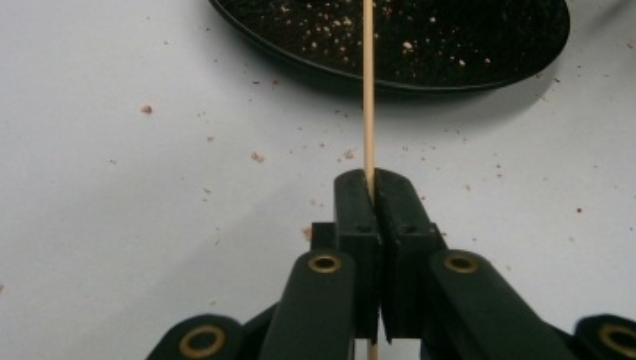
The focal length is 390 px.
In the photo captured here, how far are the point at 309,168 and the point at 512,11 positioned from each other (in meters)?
0.16

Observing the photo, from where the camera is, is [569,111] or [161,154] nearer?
[161,154]

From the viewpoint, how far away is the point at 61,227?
5.32 inches

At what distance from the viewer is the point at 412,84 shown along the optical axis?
0.527ft

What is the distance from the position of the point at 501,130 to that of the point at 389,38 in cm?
7.4

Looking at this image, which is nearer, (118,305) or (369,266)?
(369,266)

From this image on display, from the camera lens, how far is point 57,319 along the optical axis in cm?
11.8

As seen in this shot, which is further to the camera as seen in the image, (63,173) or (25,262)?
(63,173)

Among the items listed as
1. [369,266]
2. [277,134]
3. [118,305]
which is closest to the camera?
[369,266]

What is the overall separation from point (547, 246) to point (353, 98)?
0.344ft

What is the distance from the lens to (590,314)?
5.24 inches

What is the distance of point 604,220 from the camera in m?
0.16

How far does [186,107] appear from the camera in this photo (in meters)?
0.17

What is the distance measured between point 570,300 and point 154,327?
0.14 m

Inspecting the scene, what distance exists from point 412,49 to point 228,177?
11.5cm

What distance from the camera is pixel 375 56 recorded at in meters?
0.19

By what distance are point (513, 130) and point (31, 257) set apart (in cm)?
20.3

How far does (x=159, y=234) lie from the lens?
13.7cm

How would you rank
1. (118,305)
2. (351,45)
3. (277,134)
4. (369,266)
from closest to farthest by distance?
(369,266) < (118,305) < (277,134) < (351,45)

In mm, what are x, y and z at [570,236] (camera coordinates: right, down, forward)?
(101, 22, 152)

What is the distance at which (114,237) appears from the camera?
135 mm

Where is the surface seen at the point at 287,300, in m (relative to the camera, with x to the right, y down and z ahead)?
(-0.005, 0.019, 0.062)

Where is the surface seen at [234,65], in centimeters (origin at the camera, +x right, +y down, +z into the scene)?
(-4.1, -5.7, 19.2)
